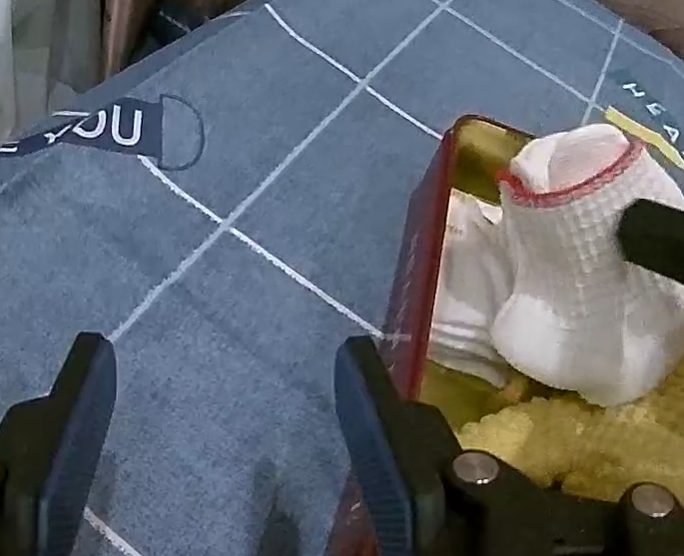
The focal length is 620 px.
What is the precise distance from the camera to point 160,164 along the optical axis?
253mm

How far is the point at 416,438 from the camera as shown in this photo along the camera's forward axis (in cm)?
9.3

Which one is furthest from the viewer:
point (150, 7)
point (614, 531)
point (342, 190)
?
point (150, 7)

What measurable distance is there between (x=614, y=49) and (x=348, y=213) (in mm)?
312

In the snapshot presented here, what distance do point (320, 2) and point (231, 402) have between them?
251 millimetres

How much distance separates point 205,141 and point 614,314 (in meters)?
0.187

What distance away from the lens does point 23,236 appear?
216mm

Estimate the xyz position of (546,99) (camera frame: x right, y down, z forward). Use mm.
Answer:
(135, -108, 368)

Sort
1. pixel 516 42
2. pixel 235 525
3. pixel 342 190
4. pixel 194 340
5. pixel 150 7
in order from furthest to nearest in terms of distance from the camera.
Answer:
pixel 150 7
pixel 516 42
pixel 342 190
pixel 194 340
pixel 235 525

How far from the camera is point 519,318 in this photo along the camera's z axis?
0.675ft

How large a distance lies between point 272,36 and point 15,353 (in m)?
0.217

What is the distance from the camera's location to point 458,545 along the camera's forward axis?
0.077 metres

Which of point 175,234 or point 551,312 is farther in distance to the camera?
point 175,234

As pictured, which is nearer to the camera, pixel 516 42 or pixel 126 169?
pixel 126 169

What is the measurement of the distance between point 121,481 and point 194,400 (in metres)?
0.039

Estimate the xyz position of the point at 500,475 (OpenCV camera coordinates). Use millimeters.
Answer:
(24, 29, 85)

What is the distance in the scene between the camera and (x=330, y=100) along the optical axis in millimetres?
307

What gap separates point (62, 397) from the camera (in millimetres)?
90

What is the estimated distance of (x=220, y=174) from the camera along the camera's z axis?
26.2 centimetres

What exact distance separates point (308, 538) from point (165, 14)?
2.088 ft

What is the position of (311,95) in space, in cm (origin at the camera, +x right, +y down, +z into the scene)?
(-1.5, -9.3, 30.5)

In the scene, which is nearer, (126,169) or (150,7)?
(126,169)

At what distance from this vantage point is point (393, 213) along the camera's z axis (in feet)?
0.922
